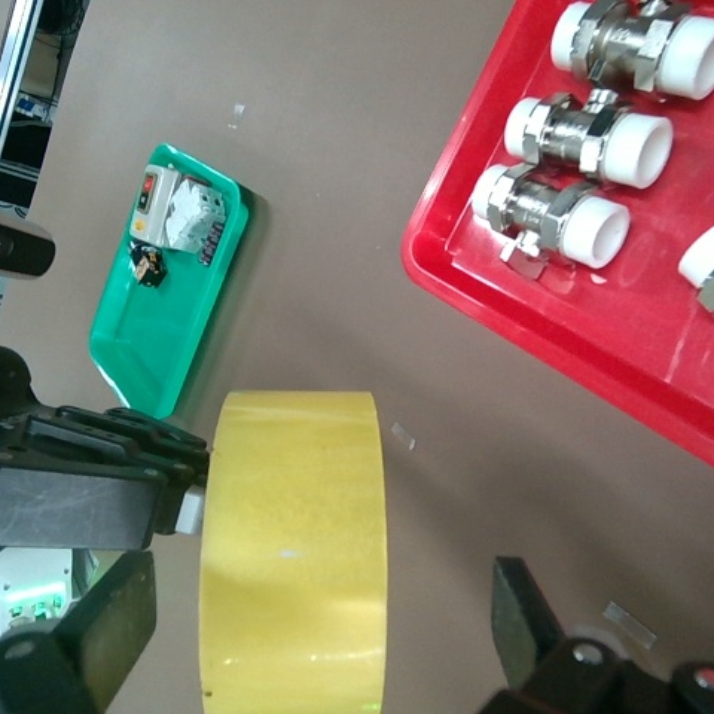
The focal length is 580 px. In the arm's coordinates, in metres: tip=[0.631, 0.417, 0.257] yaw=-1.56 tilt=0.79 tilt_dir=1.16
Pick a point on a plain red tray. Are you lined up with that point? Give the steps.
Plain red tray: pixel (624, 327)
Where the gripper would land, going straight down: (330, 568)
Error right in the image ≈ 0.005 m
Error up in the image ≈ 0.113 m
Image right, in the arm's axes = (cos(yaw), sin(yaw)) = (cos(-1.56), sin(-1.56)) = (0.011, -1.000)
Image up, in the arm's axes = (-sin(yaw), cos(yaw)) = (1.000, 0.011)
Move = error right * image right + error up * image up = 0.005 * (0.011, -1.000) + 0.113 * (1.000, 0.011) = (0.113, -0.004) m
Goal = tip + move = (0.631, 0.417) + (0.113, -0.004) = (0.744, 0.413) m
Distance to move = sqrt(0.113^2 + (-0.004)^2) = 0.113 m
Lined up (within 0.02 m)? 0.113 >= 0.02, so no
